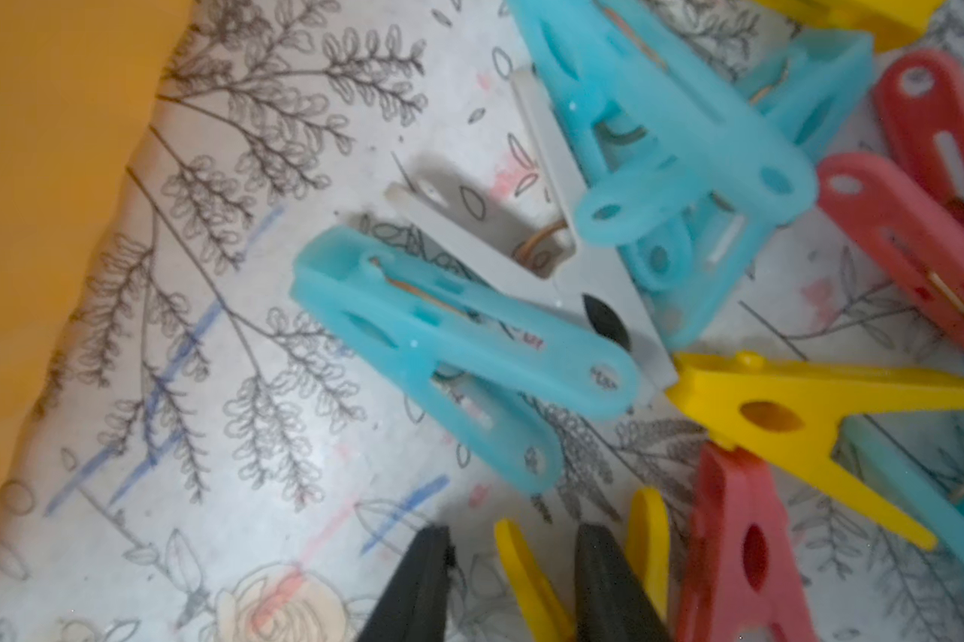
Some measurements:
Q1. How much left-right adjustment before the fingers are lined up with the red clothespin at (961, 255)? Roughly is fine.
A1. That's 7 centimeters to the right.

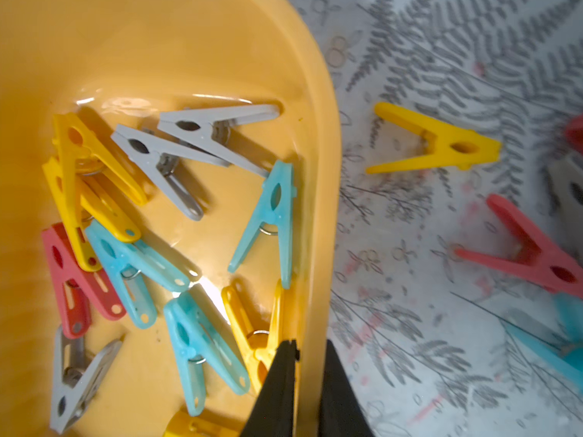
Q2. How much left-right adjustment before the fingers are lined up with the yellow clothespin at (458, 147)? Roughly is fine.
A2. That's 7 centimeters to the right.

